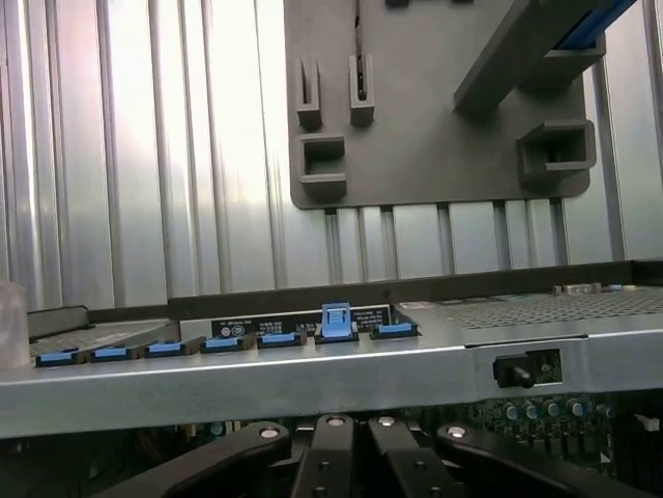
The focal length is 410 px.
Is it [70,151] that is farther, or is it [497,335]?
[70,151]

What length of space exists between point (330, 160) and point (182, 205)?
112mm

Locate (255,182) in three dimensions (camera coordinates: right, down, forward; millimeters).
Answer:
(-54, -52, 295)

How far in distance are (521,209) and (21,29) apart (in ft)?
1.30

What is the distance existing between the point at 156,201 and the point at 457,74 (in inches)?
9.25

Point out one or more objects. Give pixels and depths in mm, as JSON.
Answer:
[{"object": "blue slot clips", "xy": [229, 342], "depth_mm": 146}]

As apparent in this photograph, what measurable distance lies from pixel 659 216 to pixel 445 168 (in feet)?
0.50

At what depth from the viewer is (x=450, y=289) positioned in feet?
0.89

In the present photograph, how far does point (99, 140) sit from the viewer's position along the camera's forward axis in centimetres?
30.0

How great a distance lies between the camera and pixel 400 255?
11.37 inches

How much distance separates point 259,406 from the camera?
12.0 cm

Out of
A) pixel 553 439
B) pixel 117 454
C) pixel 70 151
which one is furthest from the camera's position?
pixel 70 151

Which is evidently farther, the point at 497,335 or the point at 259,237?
the point at 259,237

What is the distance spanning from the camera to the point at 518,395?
0.12m

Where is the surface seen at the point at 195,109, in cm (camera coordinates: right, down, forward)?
(-10.0, -10.7, 30.0)

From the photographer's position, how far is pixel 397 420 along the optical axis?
111 millimetres

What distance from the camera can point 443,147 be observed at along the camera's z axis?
11.34 inches

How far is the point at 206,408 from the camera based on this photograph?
0.397 ft
